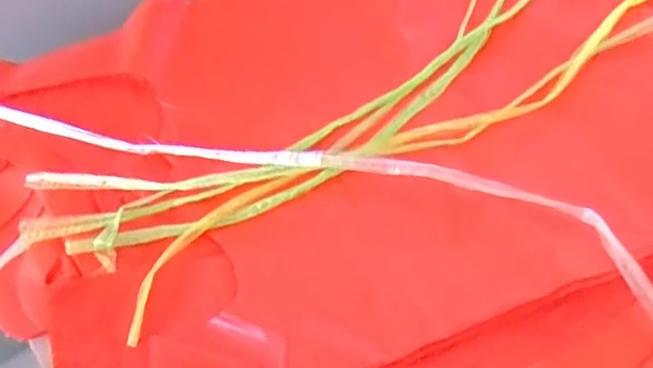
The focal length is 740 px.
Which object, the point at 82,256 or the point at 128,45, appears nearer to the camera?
the point at 82,256

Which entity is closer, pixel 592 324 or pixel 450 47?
pixel 592 324

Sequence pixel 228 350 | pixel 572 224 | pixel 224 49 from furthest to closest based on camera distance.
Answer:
pixel 224 49 → pixel 572 224 → pixel 228 350

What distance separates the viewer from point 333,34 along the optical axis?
1.873 ft

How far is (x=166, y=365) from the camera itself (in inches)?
16.73

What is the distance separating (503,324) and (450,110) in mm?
161

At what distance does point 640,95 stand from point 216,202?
1.053 ft

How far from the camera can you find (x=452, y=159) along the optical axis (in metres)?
0.507

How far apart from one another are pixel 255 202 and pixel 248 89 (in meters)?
0.096

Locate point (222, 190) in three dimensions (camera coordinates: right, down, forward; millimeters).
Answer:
(-69, 4, 493)

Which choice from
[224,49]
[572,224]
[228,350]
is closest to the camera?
[228,350]

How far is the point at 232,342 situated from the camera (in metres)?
0.437

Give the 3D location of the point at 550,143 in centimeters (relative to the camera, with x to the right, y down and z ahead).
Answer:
(15.8, -2.9, 52.8)

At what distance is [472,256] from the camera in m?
0.473

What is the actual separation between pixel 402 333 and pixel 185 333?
12.9 centimetres

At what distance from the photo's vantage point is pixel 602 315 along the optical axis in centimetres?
46.8

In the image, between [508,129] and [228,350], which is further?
[508,129]

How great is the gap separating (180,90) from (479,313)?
0.860 ft

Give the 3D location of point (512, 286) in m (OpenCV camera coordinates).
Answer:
(0.117, 0.064, 0.468)

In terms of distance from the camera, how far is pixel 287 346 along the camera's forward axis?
439mm

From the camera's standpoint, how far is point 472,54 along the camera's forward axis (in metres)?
0.569

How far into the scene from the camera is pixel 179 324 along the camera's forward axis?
439mm

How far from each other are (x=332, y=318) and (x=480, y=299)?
9.4 cm
